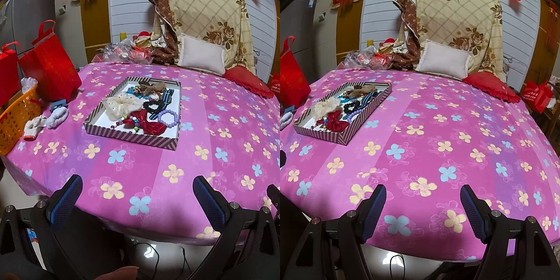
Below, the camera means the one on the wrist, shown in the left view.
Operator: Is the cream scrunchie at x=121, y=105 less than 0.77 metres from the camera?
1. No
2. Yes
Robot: 2.
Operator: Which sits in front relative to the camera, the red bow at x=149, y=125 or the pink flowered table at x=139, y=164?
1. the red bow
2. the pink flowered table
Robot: 2.
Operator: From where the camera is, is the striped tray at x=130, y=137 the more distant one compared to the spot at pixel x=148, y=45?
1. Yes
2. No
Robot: 2.
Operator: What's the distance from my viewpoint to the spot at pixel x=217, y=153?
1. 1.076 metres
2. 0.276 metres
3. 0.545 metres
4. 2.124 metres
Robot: 2.
